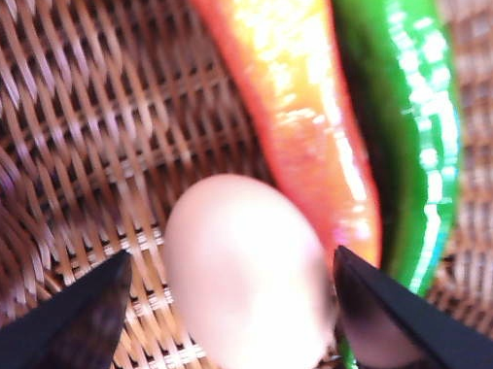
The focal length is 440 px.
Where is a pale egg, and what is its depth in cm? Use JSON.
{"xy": [245, 281], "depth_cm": 11.0}
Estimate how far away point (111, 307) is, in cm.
10.6
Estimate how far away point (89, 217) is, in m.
0.14
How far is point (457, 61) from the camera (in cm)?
14.3
